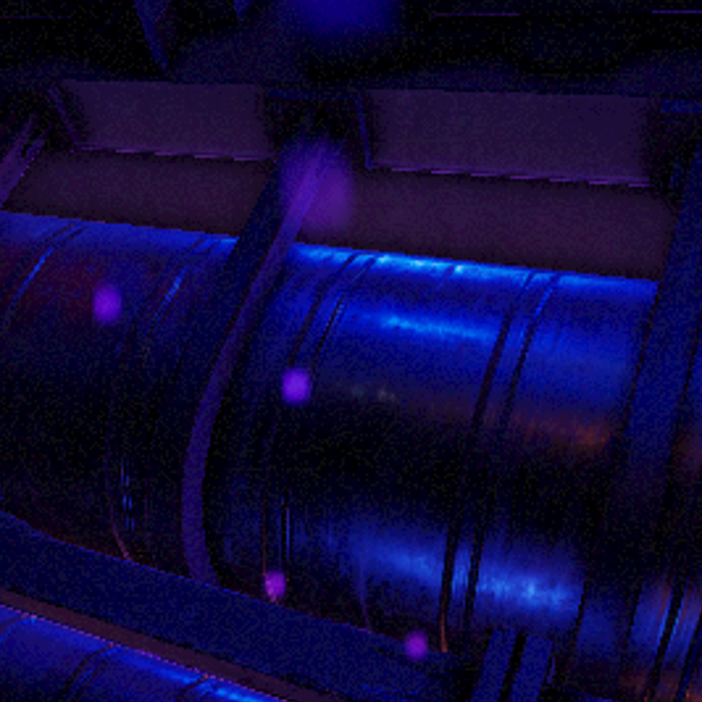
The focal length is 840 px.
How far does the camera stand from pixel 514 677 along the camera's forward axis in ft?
6.36

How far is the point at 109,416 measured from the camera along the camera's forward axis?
330cm

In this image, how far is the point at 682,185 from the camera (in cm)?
315

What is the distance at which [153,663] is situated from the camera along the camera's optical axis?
3.38 meters

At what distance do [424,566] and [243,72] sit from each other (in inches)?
87.7

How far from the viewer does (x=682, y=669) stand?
2638mm

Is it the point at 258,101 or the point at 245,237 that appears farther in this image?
the point at 258,101

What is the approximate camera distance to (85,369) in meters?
3.37

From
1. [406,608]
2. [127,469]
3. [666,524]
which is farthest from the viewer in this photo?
[127,469]

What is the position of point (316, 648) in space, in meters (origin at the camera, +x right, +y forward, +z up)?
(-0.09, 2.14, -0.80)

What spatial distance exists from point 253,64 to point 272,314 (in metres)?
1.19

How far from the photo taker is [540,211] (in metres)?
3.81

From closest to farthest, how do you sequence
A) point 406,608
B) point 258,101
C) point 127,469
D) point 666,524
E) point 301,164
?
point 666,524 → point 406,608 → point 127,469 → point 301,164 → point 258,101

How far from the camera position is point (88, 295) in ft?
11.6

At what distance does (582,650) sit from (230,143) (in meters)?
2.69

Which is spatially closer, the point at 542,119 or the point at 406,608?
the point at 406,608

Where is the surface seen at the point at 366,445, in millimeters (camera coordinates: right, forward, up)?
(49, 2935, -347)

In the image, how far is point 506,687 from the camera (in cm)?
193

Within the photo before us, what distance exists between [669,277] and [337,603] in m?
1.60

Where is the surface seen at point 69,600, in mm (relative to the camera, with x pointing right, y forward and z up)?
(-838, 2352, -744)

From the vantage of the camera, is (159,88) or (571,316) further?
(159,88)

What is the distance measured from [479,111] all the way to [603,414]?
1338 millimetres

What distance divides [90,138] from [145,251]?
2.96 feet
